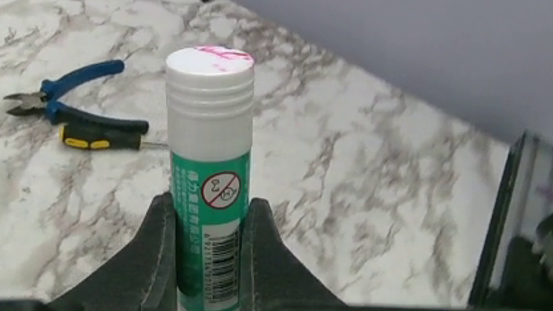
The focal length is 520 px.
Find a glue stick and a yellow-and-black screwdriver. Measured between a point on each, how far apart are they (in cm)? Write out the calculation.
Glue stick: at (208, 77), depth ≈ 10.9 cm
Yellow-and-black screwdriver: at (81, 137), depth ≈ 53.7 cm
Gap across the image ≈ 15.8 cm
Depth gap = 53.7 − 10.9 = 42.8 cm
Distance = √(gap across the image² + depth gap²) = √(15.8² + 42.8²) = 45.6 cm
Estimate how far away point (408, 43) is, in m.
0.75
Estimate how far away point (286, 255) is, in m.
0.10
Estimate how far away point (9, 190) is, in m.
0.50
